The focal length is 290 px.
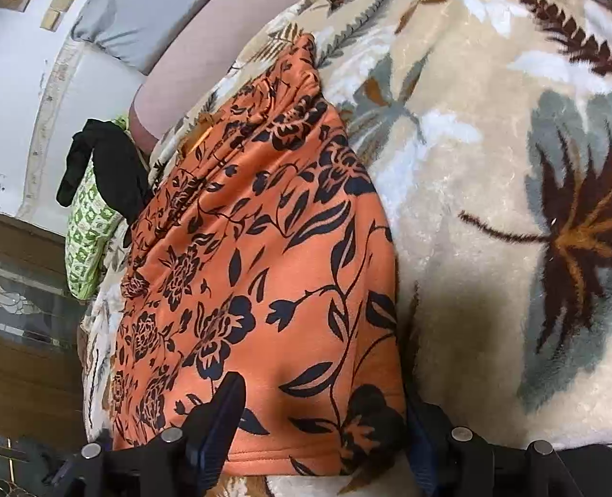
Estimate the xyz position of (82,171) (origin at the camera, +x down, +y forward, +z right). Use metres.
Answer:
(-0.269, 0.683, -0.670)

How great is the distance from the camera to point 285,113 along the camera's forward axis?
23.9 cm

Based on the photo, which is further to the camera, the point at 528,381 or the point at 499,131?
the point at 499,131

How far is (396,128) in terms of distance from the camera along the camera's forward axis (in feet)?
0.588

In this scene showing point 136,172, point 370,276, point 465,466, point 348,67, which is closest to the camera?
point 465,466

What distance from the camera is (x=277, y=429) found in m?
0.139

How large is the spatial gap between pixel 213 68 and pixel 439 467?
734 millimetres

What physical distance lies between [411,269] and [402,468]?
9.4cm

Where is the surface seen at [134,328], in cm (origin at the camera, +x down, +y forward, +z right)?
(10.5, 36.0, -24.8)

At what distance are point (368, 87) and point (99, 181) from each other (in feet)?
2.363

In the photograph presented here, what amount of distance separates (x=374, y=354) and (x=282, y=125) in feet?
0.663

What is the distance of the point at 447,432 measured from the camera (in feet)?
0.225

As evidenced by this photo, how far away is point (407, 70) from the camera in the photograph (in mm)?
190

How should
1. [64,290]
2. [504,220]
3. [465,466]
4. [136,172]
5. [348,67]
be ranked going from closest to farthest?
[465,466], [504,220], [348,67], [136,172], [64,290]

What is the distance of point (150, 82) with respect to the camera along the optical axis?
2.028ft

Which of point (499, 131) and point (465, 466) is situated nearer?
point (465, 466)

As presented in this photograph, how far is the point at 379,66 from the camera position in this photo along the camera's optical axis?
0.729 feet

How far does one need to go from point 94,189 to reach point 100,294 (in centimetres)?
31.1

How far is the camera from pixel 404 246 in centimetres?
14.1

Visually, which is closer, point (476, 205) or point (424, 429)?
point (424, 429)

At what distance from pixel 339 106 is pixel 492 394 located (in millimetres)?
243

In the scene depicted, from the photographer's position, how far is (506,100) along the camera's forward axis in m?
0.123

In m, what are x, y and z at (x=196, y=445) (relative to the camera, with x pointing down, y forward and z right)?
(0.054, 0.065, -0.032)
